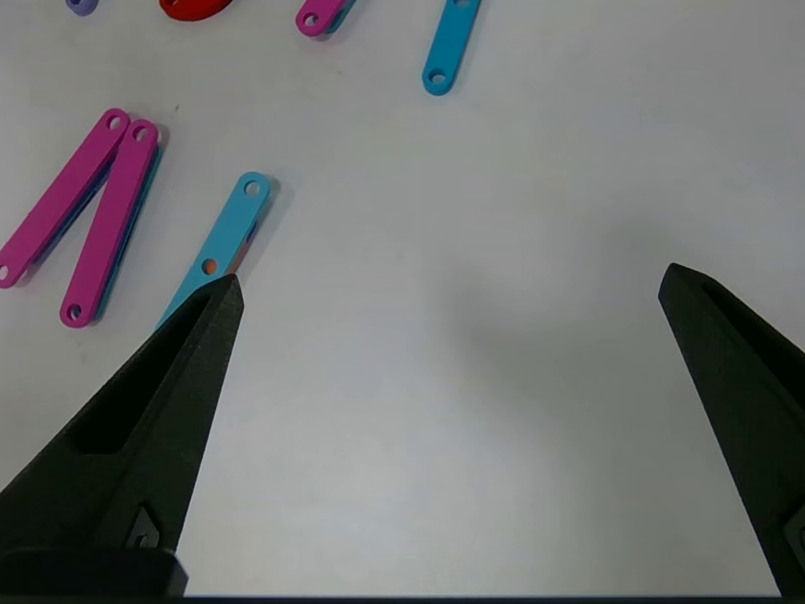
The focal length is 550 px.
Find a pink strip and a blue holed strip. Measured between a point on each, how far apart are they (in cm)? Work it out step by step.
Pink strip: pixel (106, 237), depth: about 31.6 cm
Blue holed strip: pixel (236, 225), depth: about 30.6 cm
Gap across the image: about 8.0 cm
Depth gap = 31.6 - 30.6 = 1.0 cm
Straight-line distance = sqrt(gap across the image^2 + depth gap^2) = sqrt(8.0^2 + 1.0^2) = 8.1 cm
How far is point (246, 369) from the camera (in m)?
0.302
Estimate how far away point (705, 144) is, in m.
0.288
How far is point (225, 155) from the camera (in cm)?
32.6
